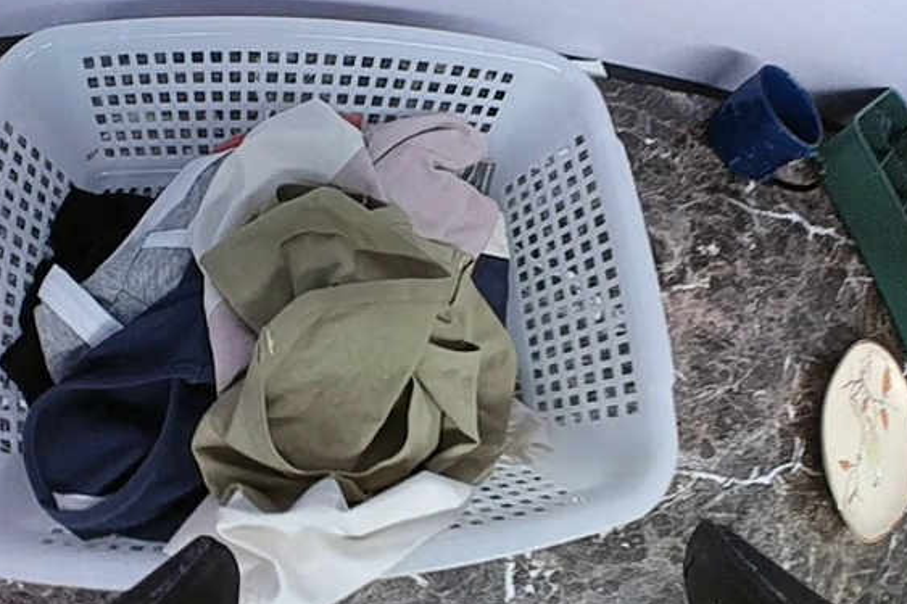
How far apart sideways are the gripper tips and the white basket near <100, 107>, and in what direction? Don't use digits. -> twenty centimetres left
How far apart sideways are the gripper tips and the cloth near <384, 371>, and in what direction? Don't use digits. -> three centimetres left
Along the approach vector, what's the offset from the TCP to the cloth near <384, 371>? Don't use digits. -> thirteen centimetres
